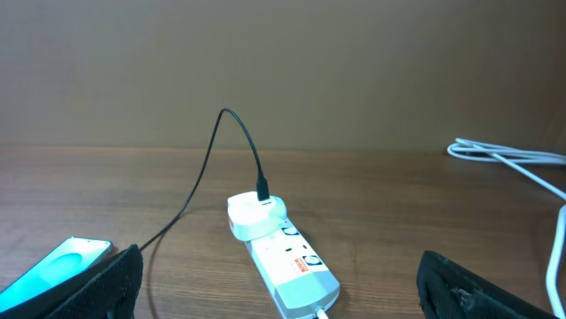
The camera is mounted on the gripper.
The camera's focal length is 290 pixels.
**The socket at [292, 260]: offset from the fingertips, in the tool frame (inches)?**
Right: 0.5 in, then down: 6.3 in, then forward: 6.5 in.

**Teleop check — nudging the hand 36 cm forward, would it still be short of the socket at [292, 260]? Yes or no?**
No.

